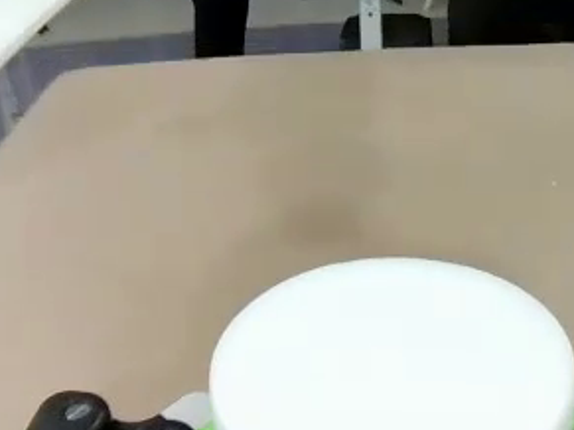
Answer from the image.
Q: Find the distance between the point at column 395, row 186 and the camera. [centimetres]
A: 51.6cm.
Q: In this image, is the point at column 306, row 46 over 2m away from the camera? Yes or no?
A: Yes.
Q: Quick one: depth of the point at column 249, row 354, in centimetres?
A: 10.2cm.
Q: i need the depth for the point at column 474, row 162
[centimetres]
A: 53.0cm.
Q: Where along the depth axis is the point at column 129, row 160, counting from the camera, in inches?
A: 23.4in.
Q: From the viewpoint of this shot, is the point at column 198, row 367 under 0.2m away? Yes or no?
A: No.
